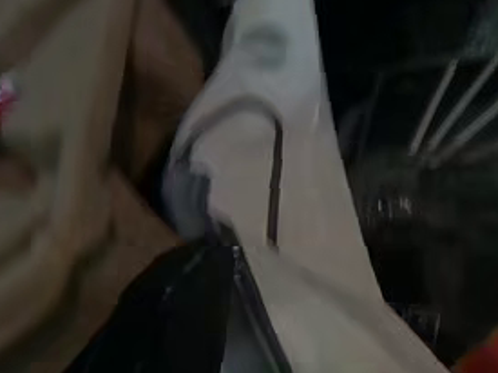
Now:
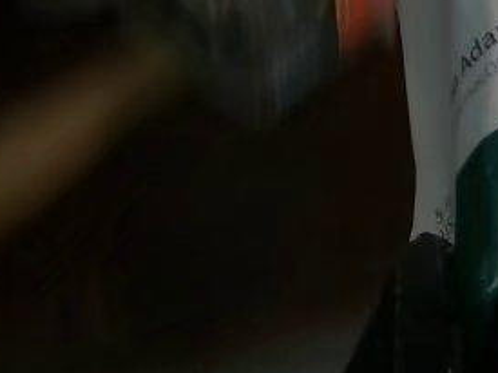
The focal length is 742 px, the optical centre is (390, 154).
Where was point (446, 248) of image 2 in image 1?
on the gripper
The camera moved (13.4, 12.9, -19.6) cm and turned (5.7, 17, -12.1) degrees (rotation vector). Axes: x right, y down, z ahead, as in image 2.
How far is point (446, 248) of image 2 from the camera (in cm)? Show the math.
In image 1: it moves with the camera, so can't triangulate
Depth ≈ 9.4 cm
